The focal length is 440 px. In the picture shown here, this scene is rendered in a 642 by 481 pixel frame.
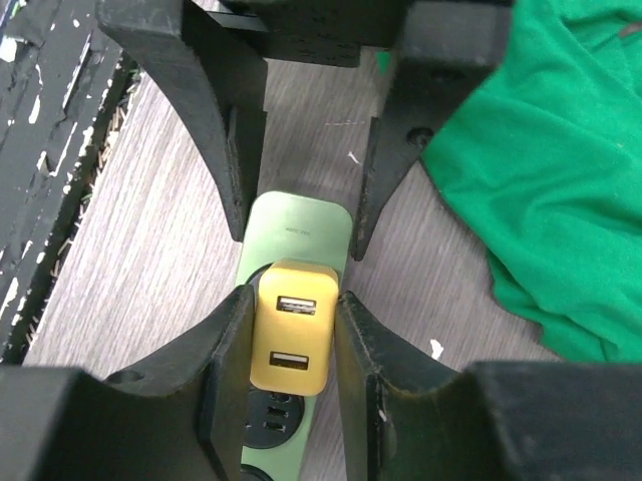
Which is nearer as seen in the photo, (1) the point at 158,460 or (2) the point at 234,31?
(1) the point at 158,460

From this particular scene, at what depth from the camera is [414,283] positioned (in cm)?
22.2

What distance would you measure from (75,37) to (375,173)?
0.177m

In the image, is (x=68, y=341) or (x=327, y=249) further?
(x=68, y=341)

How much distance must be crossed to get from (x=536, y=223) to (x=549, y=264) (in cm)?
2.0

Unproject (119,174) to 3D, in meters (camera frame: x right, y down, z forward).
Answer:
(-0.101, -0.033, 0.214)

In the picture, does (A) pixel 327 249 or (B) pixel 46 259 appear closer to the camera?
(A) pixel 327 249

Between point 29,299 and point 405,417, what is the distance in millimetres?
226

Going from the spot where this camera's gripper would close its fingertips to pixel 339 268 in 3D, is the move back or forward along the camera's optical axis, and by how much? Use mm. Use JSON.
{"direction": "forward", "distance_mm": 37}

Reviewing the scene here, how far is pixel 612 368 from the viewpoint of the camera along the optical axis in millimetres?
35

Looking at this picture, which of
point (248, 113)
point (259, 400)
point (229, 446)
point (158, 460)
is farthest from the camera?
point (259, 400)

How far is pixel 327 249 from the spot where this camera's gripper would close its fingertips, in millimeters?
43

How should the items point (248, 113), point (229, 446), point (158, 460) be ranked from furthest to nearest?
point (248, 113)
point (229, 446)
point (158, 460)

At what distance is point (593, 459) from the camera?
0.030 meters

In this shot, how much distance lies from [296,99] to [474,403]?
0.676ft

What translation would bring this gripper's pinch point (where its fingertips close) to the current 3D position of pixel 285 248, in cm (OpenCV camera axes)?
(-0.5, -1.7, 3.6)

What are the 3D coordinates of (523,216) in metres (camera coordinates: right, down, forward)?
(0.090, -0.011, 0.197)

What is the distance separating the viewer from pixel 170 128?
0.216 m

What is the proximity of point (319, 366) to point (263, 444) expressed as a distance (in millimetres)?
71

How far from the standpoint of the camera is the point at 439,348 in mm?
222

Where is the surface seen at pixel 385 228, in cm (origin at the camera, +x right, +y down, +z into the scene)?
(3.2, -0.6, 22.2)

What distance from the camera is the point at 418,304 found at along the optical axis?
222 millimetres

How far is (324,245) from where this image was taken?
0.611 ft

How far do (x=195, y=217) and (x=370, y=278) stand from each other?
0.307ft

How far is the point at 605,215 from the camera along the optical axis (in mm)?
196

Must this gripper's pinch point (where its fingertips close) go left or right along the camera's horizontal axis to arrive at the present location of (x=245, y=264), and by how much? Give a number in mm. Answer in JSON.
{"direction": "left", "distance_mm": 22}

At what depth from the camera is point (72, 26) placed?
21.3cm
